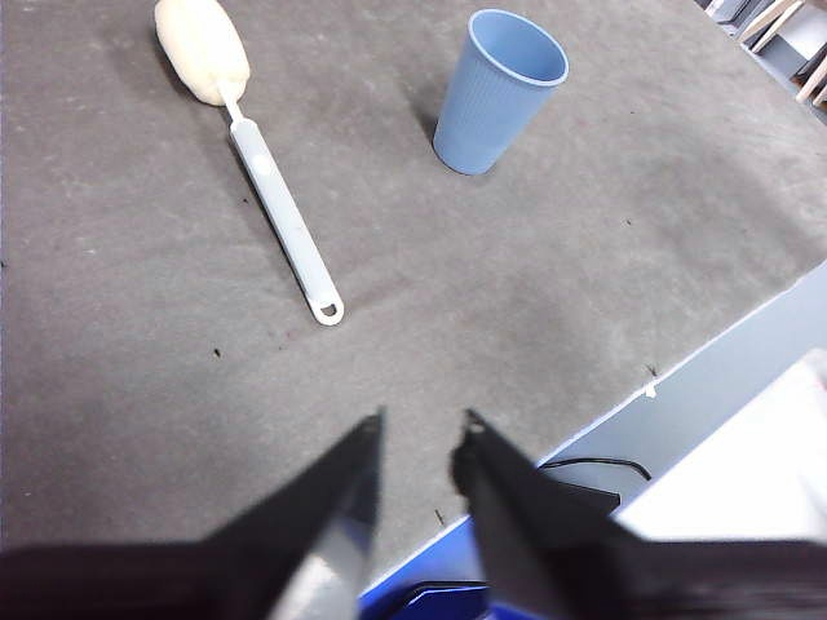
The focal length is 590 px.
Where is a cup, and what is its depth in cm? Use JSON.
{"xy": [495, 103], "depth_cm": 43.6}
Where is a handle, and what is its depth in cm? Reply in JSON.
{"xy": [323, 297], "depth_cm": 37.4}
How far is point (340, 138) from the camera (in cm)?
47.4
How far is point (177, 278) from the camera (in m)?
0.35
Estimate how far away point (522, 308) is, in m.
0.45
